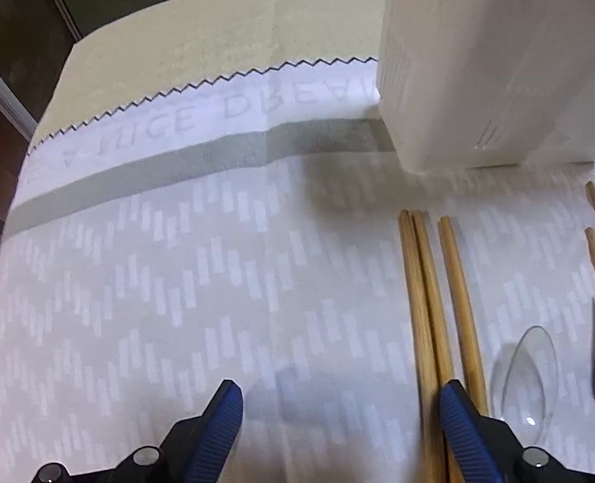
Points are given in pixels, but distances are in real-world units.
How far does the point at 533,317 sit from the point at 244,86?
18.8 cm

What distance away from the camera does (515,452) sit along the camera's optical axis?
6.5 cm

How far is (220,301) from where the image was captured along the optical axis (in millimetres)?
138

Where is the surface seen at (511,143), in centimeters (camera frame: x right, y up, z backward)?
(9.2, 4.7, -13.3)

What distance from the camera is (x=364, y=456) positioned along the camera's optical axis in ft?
0.355

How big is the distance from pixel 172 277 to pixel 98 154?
102mm

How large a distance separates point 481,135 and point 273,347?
0.119m

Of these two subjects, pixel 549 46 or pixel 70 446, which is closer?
pixel 549 46

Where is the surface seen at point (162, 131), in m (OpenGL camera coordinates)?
(-0.076, 0.063, -0.182)

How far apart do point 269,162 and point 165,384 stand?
10.6 centimetres

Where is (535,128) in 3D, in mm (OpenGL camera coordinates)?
(99, 53, -123)

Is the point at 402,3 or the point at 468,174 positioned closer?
the point at 402,3

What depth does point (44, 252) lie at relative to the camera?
0.526 ft

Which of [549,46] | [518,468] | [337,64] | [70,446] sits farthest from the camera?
[337,64]

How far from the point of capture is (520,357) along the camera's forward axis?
116 mm

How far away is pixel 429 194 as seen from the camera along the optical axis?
14.9cm

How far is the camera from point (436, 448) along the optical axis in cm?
10.5

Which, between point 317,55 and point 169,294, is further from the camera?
point 317,55

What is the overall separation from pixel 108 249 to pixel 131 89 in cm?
11.9

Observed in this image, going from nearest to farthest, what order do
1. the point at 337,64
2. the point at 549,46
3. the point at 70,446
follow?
the point at 549,46 → the point at 70,446 → the point at 337,64

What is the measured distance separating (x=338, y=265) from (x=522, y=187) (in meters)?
0.101

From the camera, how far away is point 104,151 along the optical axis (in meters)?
0.183

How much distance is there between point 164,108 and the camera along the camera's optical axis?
19.0 centimetres
